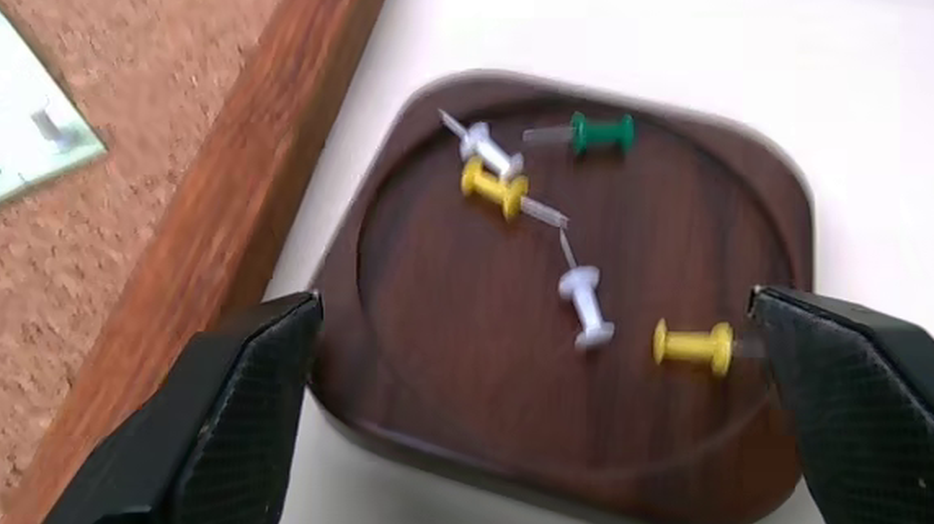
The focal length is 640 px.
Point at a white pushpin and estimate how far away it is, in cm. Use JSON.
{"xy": [475, 142], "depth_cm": 13.6}
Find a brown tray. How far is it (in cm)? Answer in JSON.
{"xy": [451, 366], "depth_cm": 11.2}
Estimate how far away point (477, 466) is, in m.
0.102
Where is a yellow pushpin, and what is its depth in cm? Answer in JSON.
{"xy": [475, 180], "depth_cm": 13.2}
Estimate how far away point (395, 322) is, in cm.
11.7
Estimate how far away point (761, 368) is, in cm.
11.4
